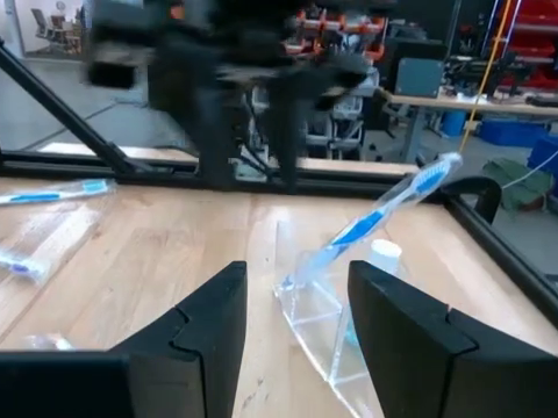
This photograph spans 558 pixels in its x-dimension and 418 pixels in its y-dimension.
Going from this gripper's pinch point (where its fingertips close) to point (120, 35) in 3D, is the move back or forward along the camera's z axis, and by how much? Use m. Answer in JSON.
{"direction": "forward", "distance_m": 0.074}

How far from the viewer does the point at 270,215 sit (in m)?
0.527

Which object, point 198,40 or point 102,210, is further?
point 102,210

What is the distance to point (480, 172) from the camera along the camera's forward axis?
3075 millimetres

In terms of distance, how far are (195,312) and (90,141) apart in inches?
22.22

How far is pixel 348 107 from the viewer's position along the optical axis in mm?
2105

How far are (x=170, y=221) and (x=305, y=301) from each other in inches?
8.70

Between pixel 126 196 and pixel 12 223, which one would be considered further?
pixel 126 196

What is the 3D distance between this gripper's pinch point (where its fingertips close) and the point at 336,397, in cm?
20.8

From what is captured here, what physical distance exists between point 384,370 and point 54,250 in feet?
1.406

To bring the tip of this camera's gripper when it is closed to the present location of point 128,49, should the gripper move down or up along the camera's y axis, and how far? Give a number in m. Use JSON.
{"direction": "up", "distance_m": 0.103}

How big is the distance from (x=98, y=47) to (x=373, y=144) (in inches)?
141.82

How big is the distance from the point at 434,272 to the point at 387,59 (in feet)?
6.094

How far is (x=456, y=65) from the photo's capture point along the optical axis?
2.259 meters

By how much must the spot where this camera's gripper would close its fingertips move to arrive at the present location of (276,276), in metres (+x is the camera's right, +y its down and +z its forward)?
(-0.009, 0.054, 0.292)

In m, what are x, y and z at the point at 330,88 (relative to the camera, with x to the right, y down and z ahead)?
(0.035, -0.081, 0.256)

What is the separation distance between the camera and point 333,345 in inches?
12.68

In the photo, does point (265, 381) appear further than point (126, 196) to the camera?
No

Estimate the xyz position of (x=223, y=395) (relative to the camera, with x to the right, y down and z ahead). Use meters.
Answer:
(-0.011, 0.038, 0.075)

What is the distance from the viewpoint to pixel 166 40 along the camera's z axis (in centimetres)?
19.3

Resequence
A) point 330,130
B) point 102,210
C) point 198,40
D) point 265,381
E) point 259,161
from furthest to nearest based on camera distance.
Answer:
point 330,130, point 259,161, point 102,210, point 265,381, point 198,40

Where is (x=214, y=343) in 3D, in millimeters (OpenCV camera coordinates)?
(-11, 23, 64)

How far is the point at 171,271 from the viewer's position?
0.396 m

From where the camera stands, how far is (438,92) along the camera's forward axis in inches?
84.77

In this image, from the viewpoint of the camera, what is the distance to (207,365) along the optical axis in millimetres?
60

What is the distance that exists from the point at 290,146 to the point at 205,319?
0.583 ft

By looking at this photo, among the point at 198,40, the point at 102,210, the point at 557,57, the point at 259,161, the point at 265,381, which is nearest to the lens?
the point at 198,40
